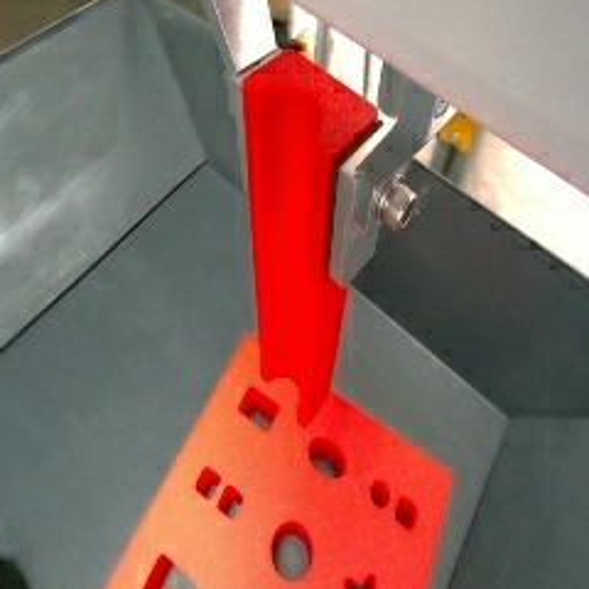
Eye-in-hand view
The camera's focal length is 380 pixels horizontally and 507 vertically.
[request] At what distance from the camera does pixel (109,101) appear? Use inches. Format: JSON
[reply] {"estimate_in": 20.0}
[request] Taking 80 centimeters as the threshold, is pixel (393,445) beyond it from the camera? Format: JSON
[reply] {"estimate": false}
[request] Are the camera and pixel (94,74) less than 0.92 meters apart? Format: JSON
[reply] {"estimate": true}
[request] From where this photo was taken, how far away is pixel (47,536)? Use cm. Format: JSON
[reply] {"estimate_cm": 36.8}
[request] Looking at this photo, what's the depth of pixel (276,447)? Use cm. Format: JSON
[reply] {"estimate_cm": 36.4}
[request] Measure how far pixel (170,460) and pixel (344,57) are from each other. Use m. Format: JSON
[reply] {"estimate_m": 0.417}
